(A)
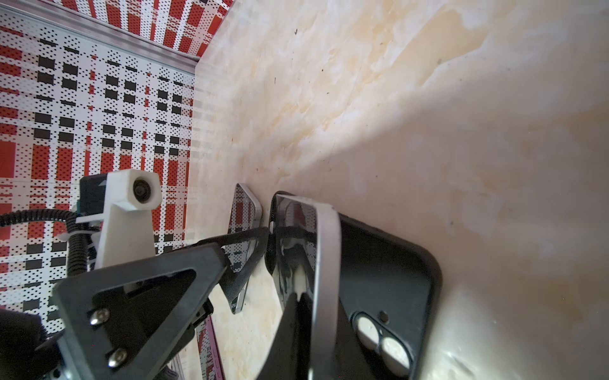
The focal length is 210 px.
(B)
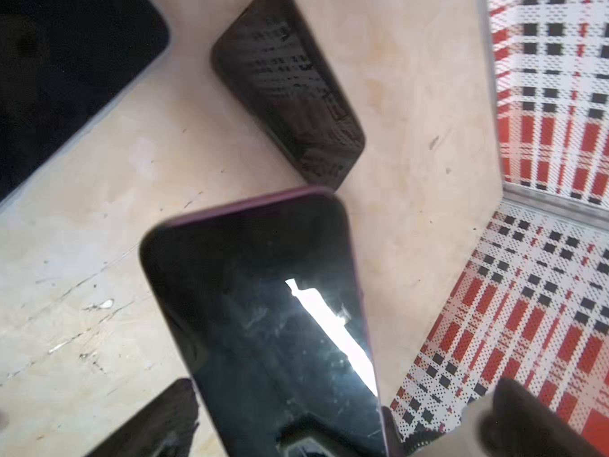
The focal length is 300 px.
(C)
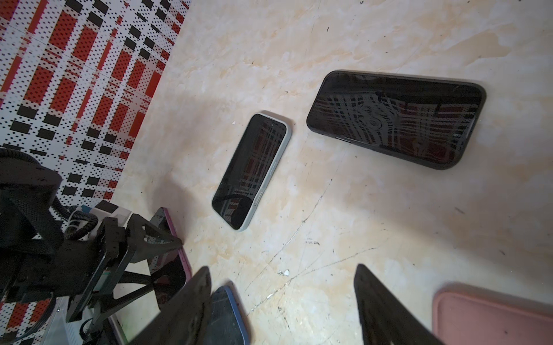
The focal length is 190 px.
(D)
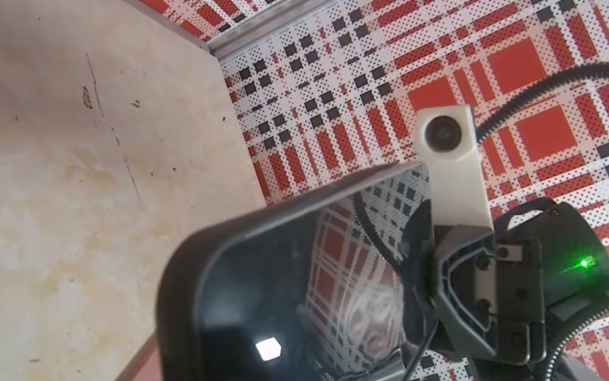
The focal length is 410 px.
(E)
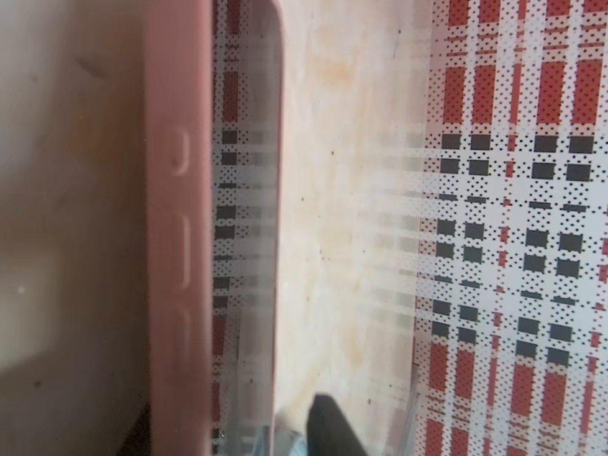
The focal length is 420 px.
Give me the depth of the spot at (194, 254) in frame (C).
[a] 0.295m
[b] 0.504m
a
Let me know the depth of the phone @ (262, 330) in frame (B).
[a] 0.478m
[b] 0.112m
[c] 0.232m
b
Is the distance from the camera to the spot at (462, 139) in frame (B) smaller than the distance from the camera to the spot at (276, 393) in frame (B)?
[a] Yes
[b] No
b
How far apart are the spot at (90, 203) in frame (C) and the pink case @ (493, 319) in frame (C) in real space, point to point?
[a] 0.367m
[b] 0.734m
b
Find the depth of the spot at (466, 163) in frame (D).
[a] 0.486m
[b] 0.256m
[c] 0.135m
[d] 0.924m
b
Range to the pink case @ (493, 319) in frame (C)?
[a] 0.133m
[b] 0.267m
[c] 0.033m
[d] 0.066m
a
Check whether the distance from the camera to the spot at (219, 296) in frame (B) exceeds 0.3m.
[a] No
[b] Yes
a
